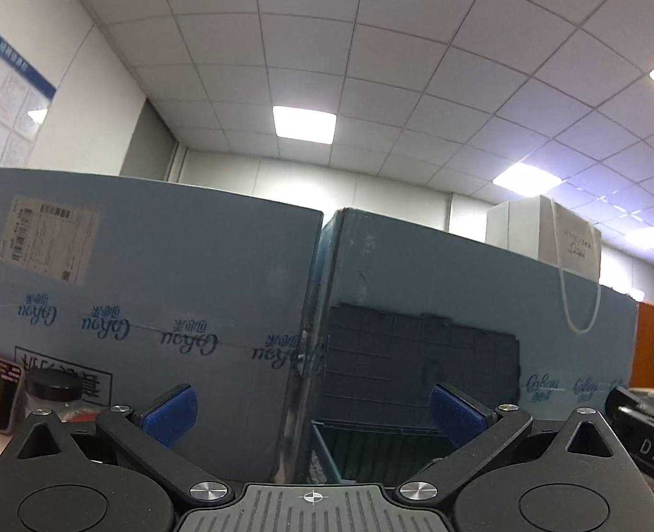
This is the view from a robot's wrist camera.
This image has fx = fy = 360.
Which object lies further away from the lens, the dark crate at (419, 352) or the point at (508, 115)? point at (508, 115)
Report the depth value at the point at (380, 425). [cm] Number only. 26.5
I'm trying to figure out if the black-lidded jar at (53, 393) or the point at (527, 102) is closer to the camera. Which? black-lidded jar at (53, 393)
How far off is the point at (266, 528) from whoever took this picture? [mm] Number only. 47
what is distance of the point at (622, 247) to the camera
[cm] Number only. 407.2
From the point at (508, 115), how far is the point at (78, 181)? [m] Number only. 2.934
